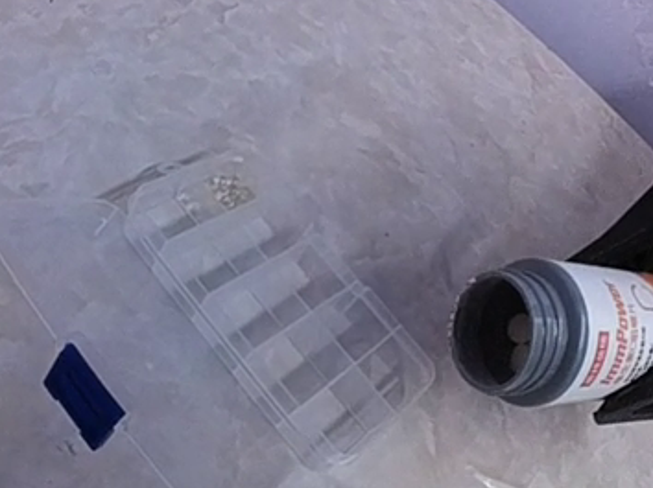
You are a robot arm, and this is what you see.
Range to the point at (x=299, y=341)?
25.5 centimeters
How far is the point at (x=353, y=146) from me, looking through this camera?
34.3 centimeters
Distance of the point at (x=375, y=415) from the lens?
25.1 centimeters
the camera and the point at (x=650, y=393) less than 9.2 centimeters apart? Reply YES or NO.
NO
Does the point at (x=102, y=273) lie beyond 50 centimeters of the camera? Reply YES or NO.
NO
